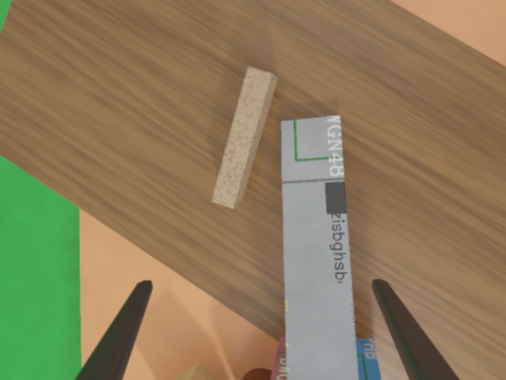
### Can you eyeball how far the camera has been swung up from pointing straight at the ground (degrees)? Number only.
16

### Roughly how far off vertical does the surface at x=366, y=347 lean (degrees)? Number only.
0

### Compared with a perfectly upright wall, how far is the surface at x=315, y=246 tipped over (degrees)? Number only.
65

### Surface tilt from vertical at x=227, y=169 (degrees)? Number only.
90

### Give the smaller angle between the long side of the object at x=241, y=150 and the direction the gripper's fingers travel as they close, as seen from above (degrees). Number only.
73

